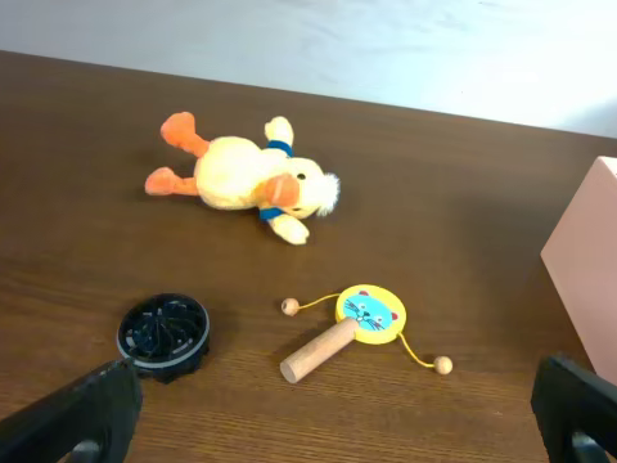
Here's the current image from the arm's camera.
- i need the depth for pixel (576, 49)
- about 51.3cm
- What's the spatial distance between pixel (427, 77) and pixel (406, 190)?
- about 22.7cm
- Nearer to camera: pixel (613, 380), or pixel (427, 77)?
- pixel (613, 380)
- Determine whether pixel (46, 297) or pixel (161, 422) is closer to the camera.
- pixel (161, 422)
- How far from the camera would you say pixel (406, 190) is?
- about 42.5cm
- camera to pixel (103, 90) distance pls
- about 54.4cm
